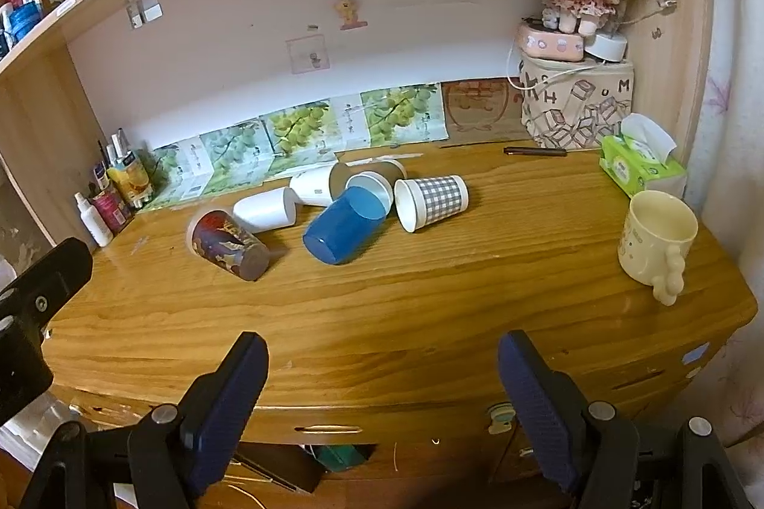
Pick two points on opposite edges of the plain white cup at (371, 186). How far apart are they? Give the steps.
True span ~ 6.5 cm
Edges: (354, 175), (393, 200)
Span in pixels = sqrt((393 - 354)**2 + (200 - 175)**2) = 46 px
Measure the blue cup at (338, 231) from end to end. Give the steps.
True span ~ 11.5 cm
Edges: (314, 256), (375, 195)
Span in pixels = sqrt((375 - 314)**2 + (256 - 195)**2) = 86 px
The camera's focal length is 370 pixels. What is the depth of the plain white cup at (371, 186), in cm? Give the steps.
Depth = focal length * true span / span in pixels = 370 * 6.5 / 46 = 52.3 cm
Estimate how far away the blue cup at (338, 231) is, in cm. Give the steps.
Depth = focal length * true span / span in pixels = 370 * 11.5 / 86 = 49.5 cm
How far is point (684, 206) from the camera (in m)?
0.336
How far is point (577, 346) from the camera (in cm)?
33.4
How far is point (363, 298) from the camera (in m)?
0.436
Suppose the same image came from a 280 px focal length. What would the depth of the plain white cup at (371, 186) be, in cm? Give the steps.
Depth = focal length * true span / span in pixels = 280 * 6.5 / 46 = 39.6 cm
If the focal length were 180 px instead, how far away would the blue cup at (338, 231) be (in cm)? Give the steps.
Depth = focal length * true span / span in pixels = 180 * 11.5 / 86 = 24.1 cm
